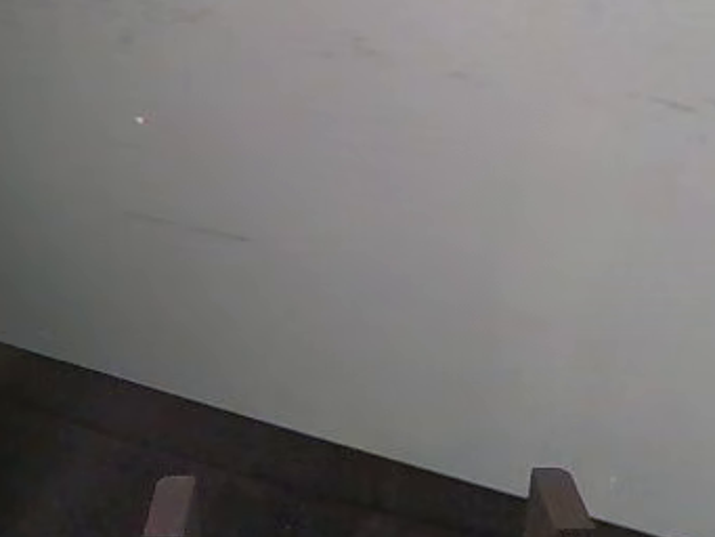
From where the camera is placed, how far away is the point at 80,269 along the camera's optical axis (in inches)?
30.58

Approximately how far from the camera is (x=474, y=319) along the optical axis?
700mm

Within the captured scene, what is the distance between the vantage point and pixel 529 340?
0.695 metres

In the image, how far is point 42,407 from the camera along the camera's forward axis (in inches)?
15.75

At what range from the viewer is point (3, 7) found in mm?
687

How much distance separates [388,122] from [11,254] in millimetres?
403

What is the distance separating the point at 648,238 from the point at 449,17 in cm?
22.4

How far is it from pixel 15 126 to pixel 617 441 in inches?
23.37

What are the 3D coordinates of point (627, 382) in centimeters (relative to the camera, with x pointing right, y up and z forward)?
(21.7, -9.1, 68.8)

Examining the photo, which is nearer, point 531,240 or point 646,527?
point 531,240

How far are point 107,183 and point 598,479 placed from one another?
49.9cm

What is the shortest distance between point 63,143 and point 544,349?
45.5 centimetres

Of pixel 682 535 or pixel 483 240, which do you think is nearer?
pixel 483 240

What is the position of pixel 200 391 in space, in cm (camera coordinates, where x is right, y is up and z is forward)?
(-15.1, -11.7, 79.8)

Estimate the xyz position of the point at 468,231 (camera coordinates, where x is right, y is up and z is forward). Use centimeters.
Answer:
(8.8, 3.0, 67.0)

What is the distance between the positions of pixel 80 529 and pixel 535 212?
1.402 feet

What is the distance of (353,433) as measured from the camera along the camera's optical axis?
0.774 m

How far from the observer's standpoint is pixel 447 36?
2.006 ft

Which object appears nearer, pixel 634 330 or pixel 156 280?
pixel 634 330

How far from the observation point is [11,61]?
2.317 ft

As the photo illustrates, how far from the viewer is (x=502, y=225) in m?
0.660
